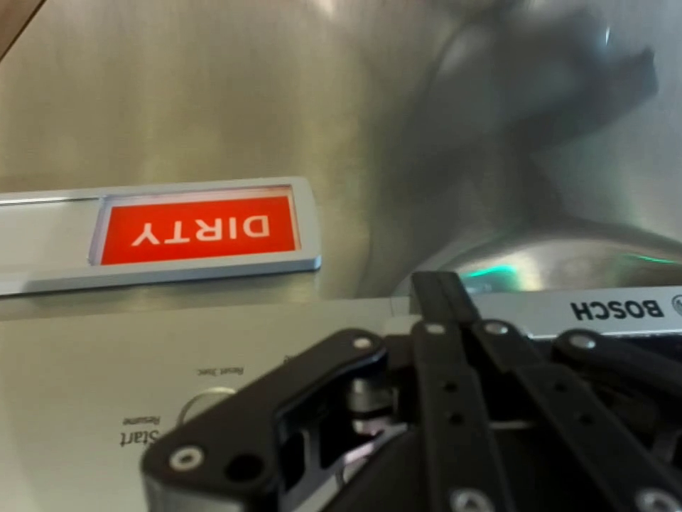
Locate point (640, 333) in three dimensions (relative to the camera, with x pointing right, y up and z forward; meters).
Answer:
(0.106, -0.027, 0.185)

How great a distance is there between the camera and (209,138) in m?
0.268

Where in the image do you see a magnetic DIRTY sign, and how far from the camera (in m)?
(199, 230), 0.213 m

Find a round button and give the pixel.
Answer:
(204, 402)

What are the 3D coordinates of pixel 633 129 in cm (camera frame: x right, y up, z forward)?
(17.3, 7.5, 31.0)

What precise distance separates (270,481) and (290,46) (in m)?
0.321

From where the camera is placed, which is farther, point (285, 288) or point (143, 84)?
point (143, 84)

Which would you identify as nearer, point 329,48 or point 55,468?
point 55,468

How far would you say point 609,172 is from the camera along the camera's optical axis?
276 millimetres

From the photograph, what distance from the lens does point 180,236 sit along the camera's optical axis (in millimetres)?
210

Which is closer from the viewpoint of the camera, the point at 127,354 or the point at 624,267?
the point at 127,354

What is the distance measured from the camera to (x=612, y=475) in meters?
0.074

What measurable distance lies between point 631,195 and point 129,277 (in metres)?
0.239

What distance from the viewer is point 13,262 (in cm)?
19.4

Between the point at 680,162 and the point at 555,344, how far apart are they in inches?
8.96

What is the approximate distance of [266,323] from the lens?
6.99 inches

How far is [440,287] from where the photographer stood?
0.156 meters

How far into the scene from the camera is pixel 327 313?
181 millimetres
